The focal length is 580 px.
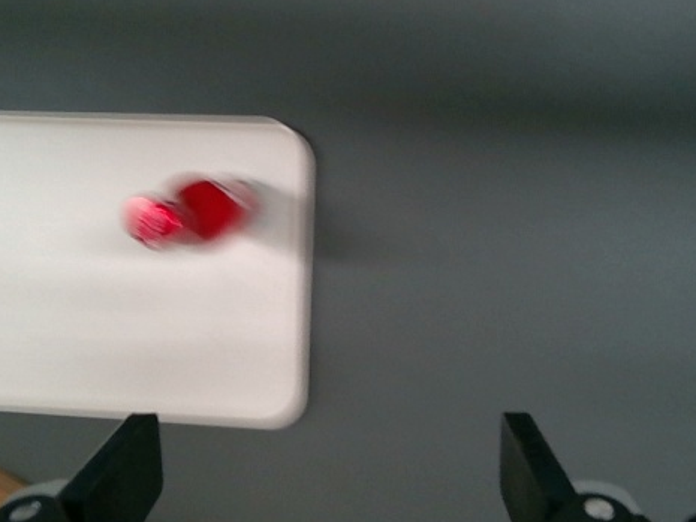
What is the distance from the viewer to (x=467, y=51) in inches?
18.40

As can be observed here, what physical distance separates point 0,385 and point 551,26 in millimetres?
577

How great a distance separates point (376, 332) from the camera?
502mm

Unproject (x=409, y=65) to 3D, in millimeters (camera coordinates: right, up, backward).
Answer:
(51, 164, -472)

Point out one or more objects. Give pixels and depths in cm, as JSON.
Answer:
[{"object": "bottle", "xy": [192, 216], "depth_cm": 44.1}, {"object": "tray", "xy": [24, 301], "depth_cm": 52.1}]

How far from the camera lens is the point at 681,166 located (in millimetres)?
467

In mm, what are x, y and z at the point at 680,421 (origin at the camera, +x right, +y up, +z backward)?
(285, -137, -494)

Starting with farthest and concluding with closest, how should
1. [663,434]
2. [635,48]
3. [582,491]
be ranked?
[663,434]
[635,48]
[582,491]

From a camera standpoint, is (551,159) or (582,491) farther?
(551,159)

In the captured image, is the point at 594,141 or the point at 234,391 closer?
the point at 594,141

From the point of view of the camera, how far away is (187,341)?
517 mm

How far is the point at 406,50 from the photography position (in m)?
0.471

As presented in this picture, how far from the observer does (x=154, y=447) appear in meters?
0.143

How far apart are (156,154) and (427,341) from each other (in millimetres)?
285

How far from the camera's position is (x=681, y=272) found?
1.569 ft

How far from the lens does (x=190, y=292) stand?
51.1 cm

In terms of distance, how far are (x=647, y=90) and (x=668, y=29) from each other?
2.04 inches

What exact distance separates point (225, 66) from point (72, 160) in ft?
0.519
